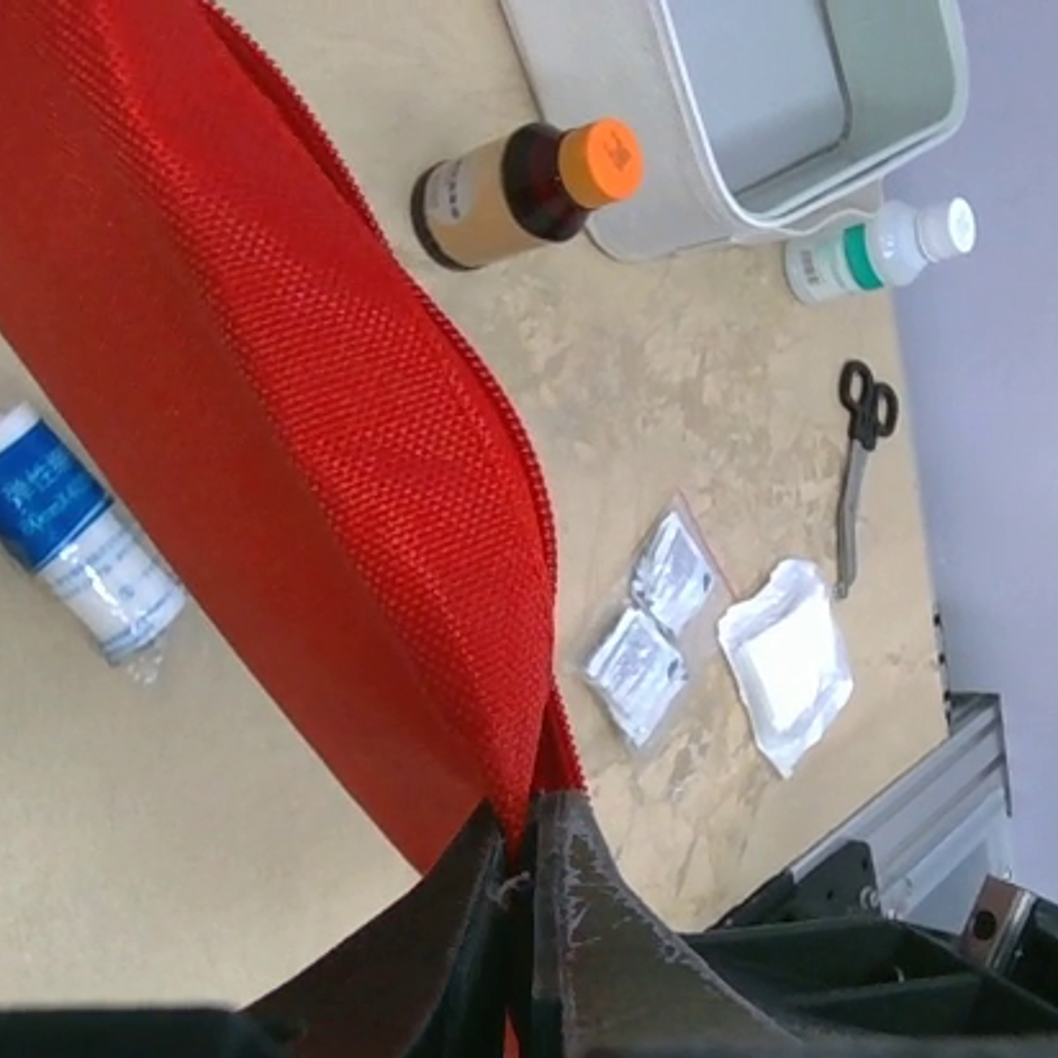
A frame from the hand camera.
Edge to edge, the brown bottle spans 40 mm.
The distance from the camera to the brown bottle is 416 mm.
